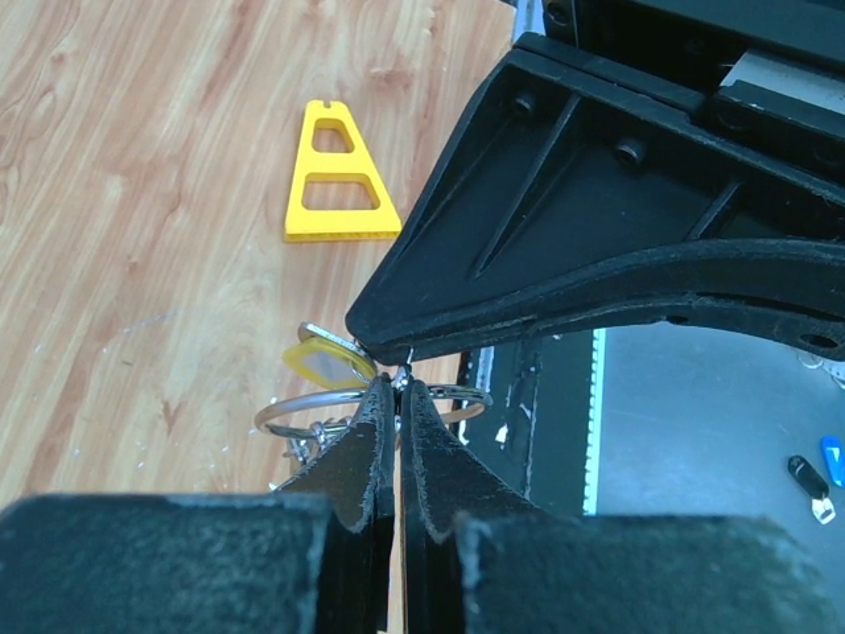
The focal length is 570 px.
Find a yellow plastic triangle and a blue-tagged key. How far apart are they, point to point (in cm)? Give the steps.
Yellow plastic triangle: at (313, 225), depth ≈ 45.5 cm
Blue-tagged key: at (831, 443), depth ≈ 57.1 cm
Difference in the image plane ≈ 54.3 cm
Depth difference = 57.1 − 45.5 = 11.6 cm
Distance = √(difference in the image plane² + depth difference²) = √(54.3² + 11.6²) = 55.5 cm
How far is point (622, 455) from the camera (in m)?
0.493
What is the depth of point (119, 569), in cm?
3.1
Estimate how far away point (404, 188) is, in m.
0.506
